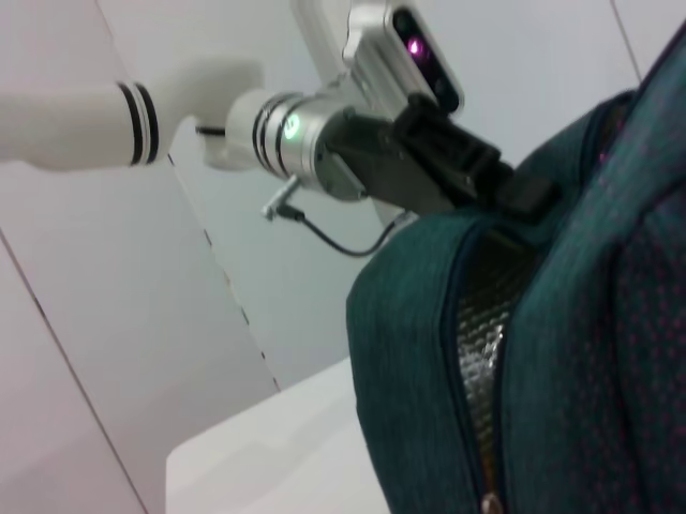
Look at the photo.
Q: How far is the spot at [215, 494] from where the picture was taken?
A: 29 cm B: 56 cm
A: B
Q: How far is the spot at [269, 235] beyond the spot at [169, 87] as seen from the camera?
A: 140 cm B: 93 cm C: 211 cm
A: B
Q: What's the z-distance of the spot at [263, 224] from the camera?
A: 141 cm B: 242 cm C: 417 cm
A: A
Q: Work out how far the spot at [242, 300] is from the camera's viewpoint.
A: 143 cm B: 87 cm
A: A
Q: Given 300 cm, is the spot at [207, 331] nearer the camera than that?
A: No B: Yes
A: B
